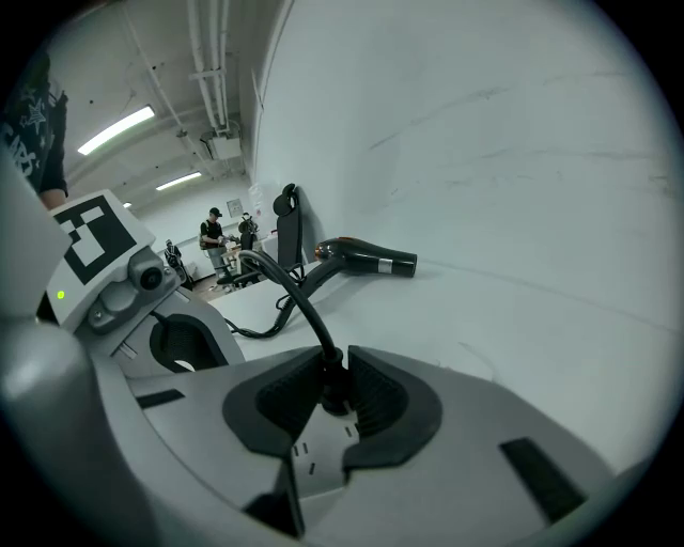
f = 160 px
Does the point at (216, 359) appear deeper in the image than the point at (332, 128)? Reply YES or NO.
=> NO.
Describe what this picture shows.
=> A gripper holds the end of a black cord above a white surface where a black hair dryer lies, with a person in a cap standing in the background of a room with ceiling lights.
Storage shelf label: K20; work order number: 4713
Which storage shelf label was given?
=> K20
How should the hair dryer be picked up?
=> Grasp it firmly around the handle or body, keeping the cord from snagging.
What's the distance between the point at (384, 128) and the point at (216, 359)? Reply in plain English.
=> Straight-line distance, the point at (384, 128) to the point at (216, 359): 0.503 metres.
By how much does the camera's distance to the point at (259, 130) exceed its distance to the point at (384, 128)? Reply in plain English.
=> The extra depth of the point at (259, 130) over the point at (384, 128) is 1.113 metres.
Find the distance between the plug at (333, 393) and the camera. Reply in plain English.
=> As far as I can tell, the plug at (333, 393) is 0.096 metres from the camera.
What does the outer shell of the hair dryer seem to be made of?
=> Hard, glossy plastic
